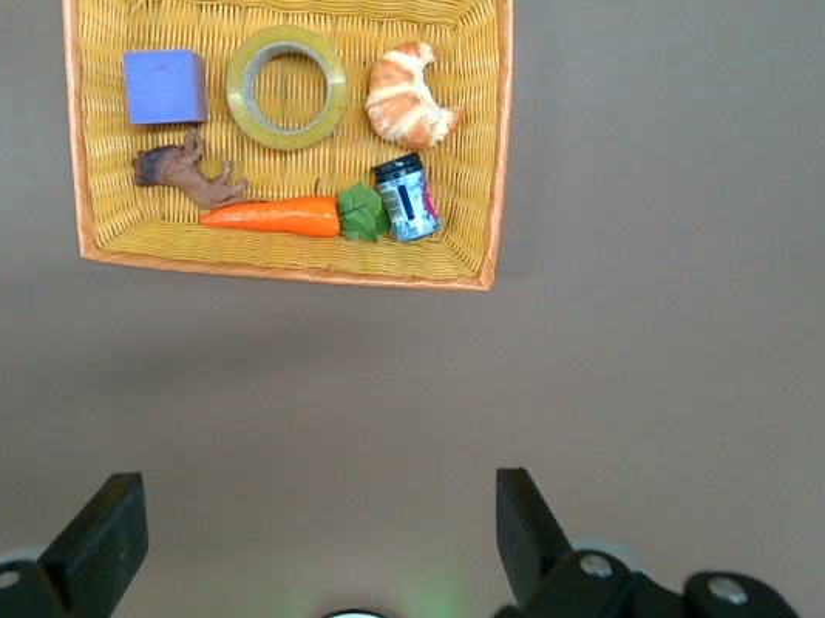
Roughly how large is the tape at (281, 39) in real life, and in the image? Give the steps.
True span ≈ 11.2 cm
Opposite edges: (286, 25), (286, 149)
Apparent span = 149 - 25 = 124 px
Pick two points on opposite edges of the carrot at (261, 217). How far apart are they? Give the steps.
True span ≈ 13.8 cm
Opposite edges: (201, 217), (337, 217)
Apparent span = 337 - 201 = 136 px
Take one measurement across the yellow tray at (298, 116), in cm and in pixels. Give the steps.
True span ≈ 39.4 cm
Opposite edges: (69, 101), (508, 130)
Apparent span = sqrt((508 - 69)^2 + (130 - 101)^2) = 440 px
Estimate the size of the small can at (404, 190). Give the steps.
True span ≈ 7.8 cm
Opposite edges: (394, 159), (420, 237)
Apparent span = sqrt((420 - 394)^2 + (237 - 159)^2) = 82 px
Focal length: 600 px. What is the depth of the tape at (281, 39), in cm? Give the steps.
Depth = focal length * true span / apparent span = 600 * 11.2 / 124 = 54.2 cm
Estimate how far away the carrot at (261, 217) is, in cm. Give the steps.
Depth = focal length * true span / apparent span = 600 * 13.8 / 136 = 60.9 cm
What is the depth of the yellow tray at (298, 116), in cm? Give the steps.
Depth = focal length * true span / apparent span = 600 * 39.4 / 440 = 53.7 cm
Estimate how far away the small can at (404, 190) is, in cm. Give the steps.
Depth = focal length * true span / apparent span = 600 * 7.8 / 82 = 57.1 cm
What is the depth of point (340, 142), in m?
0.600
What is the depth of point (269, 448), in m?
0.651
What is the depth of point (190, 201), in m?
0.608
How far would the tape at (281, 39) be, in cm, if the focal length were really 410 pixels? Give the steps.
Depth = focal length * true span / apparent span = 410 * 11.2 / 124 = 37.0 cm
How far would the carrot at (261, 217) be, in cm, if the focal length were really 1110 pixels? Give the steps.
Depth = focal length * true span / apparent span = 1110 * 13.8 / 136 = 112.6 cm
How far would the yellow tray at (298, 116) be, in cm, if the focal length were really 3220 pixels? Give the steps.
Depth = focal length * true span / apparent span = 3220 * 39.4 / 440 = 288.3 cm
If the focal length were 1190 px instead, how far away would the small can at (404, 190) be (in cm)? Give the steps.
Depth = focal length * true span / apparent span = 1190 * 7.8 / 82 = 113.2 cm
